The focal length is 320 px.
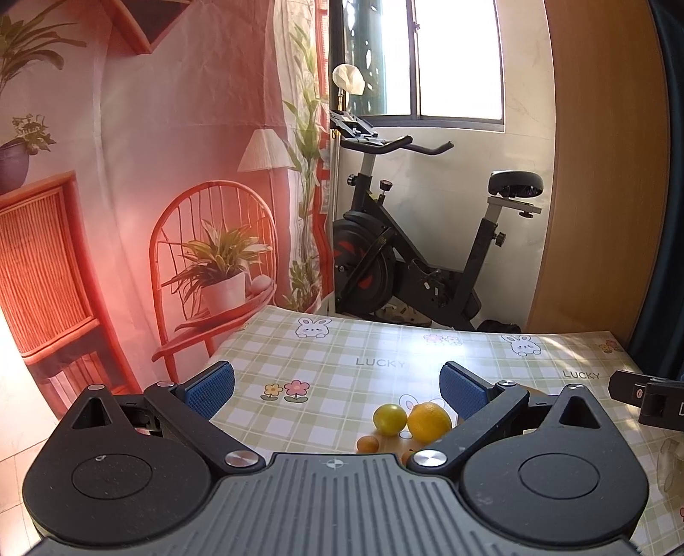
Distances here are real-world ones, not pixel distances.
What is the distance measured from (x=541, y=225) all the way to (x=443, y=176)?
52.0 centimetres

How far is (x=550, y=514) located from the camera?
1.43 inches

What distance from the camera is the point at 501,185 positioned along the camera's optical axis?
0.870 meters

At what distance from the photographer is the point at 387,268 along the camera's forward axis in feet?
4.559

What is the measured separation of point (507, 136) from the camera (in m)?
1.099

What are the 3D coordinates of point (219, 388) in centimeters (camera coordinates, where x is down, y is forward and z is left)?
(4.0, 11.8, 4.6)

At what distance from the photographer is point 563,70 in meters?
0.466

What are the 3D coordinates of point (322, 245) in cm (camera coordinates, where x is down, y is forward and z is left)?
(-18.5, 136.1, 5.5)

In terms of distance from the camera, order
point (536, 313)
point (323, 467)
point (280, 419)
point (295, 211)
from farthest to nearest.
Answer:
point (295, 211)
point (536, 313)
point (280, 419)
point (323, 467)

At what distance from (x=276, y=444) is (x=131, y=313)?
16.53 inches

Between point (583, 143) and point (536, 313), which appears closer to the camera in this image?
point (583, 143)

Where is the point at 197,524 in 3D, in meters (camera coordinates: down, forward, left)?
(0.039, 0.039, 0.023)

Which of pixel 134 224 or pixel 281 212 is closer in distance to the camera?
pixel 134 224

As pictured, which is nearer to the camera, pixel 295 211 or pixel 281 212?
pixel 281 212

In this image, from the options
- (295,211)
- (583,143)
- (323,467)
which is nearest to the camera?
(323,467)

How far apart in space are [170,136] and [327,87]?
0.791 m

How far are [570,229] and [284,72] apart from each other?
3.070 ft

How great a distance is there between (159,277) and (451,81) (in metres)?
1.556

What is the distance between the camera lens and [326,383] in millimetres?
524

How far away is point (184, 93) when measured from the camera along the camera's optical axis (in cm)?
56.5

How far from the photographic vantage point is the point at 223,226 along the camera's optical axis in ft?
2.476

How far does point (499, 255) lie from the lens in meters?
1.394

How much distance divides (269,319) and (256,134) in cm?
50.0
